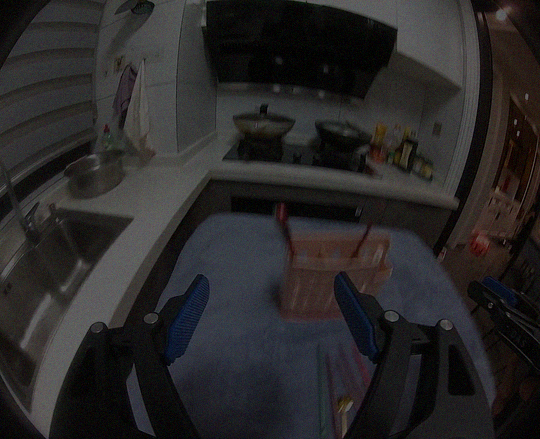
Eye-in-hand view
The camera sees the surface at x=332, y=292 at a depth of 11.7 in.
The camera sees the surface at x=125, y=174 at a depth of 27.9 in.
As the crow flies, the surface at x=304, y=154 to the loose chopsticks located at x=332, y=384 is 40.3 in.
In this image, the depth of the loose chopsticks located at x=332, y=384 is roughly 9.0 in.
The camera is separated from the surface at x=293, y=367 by 10.1 in.
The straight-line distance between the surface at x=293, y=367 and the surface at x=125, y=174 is 35.3 in.
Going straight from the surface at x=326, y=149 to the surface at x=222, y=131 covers 26.8 in.
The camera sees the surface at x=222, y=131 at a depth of 49.3 in.
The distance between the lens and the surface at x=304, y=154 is 41.6 in.
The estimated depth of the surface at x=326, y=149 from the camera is 40.6 in.
